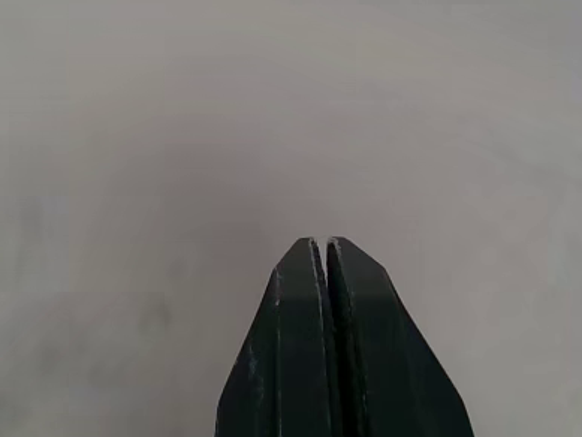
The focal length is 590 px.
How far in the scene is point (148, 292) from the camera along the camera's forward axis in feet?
0.543

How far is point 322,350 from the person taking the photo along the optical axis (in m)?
0.072

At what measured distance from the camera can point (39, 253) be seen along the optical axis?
0.542 feet

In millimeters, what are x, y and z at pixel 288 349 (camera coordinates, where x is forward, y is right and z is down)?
(71, 0, 15)

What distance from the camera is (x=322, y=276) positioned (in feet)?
0.280

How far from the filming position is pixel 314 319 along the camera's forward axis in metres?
0.076

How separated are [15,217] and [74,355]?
45 millimetres

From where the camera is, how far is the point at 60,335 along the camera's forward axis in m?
0.155

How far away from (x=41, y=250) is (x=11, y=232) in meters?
0.011

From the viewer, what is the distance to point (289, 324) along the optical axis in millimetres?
75

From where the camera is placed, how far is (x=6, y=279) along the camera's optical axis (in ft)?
0.522

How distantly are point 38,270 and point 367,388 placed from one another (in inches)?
4.86

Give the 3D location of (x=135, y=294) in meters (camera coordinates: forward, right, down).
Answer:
(0.165, -0.044, 0.021)

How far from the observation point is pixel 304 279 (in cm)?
8.2

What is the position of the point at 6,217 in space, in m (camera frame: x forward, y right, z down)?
(0.167, -0.083, 0.000)
